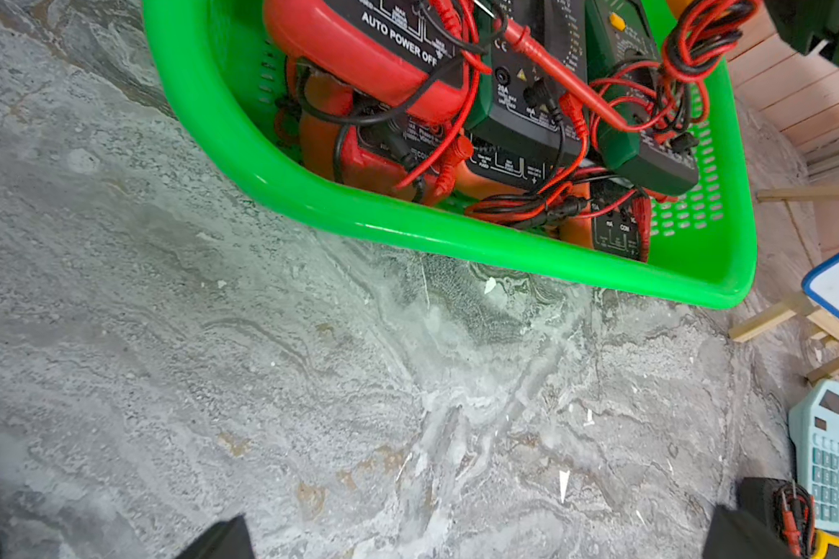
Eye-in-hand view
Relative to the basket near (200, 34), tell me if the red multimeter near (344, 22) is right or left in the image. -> Right
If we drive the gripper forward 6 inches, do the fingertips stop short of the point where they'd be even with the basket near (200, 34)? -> No
